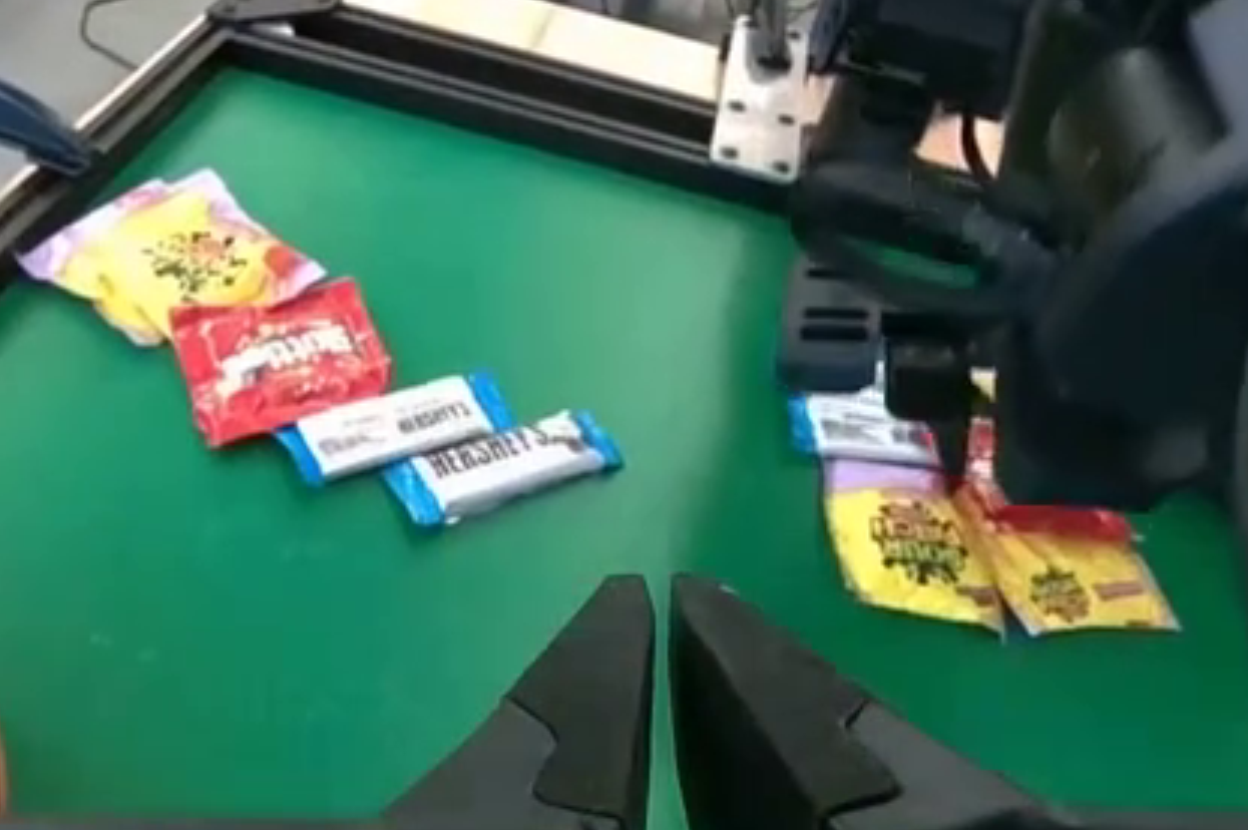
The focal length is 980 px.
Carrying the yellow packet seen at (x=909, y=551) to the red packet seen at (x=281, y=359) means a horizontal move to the left in the frame.
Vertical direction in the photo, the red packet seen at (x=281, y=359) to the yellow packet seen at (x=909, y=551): down.
